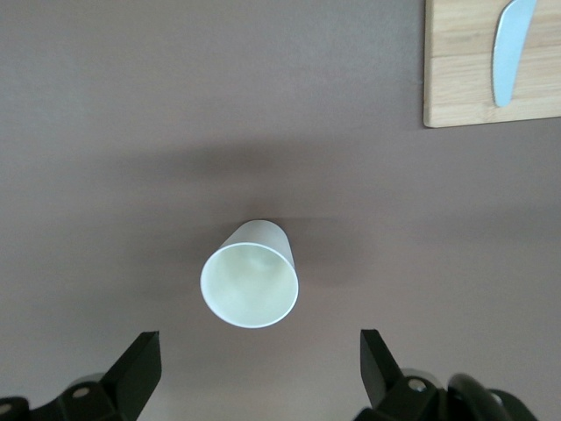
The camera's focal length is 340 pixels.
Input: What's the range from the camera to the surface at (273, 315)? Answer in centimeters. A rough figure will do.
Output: 28 cm
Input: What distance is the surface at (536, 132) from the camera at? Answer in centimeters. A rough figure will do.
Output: 29 cm
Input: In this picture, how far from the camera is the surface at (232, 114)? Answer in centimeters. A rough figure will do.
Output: 30 cm
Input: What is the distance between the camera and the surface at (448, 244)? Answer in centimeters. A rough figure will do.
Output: 33 cm
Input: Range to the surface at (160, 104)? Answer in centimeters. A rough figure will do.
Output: 30 cm
